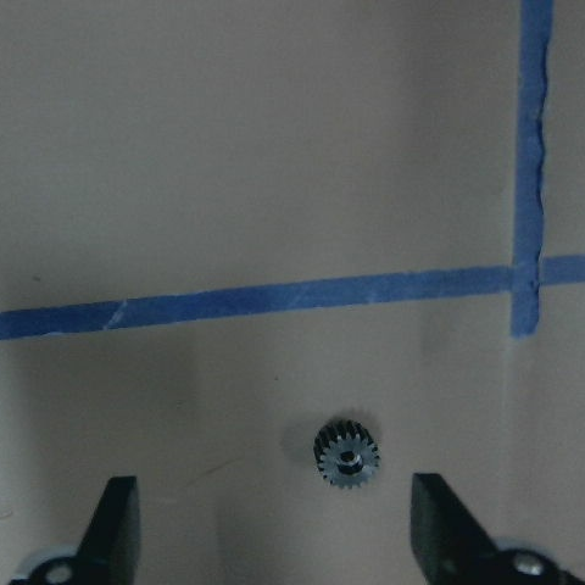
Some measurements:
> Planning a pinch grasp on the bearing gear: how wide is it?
23 millimetres.
